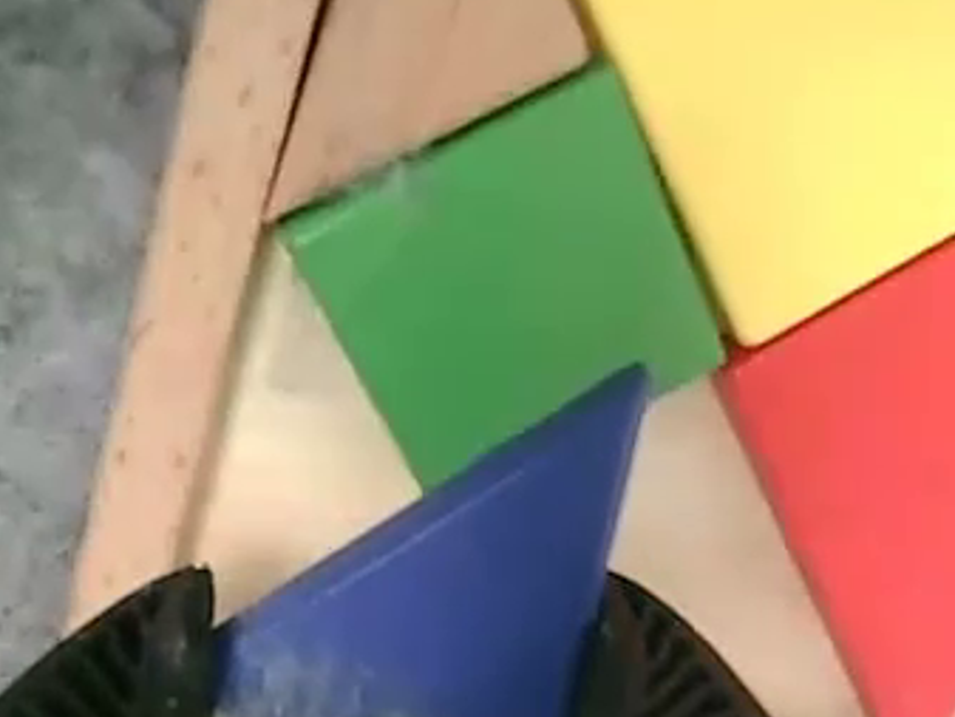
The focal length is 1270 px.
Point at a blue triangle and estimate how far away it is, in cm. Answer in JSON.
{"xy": [398, 684], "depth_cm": 12.5}
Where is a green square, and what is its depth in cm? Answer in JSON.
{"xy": [500, 270], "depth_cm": 13.0}
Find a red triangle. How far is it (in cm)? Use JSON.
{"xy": [922, 426], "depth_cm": 14.7}
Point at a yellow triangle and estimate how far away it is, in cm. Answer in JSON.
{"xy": [865, 46], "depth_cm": 12.7}
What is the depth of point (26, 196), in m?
0.128
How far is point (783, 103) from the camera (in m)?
0.128
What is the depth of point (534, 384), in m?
0.136
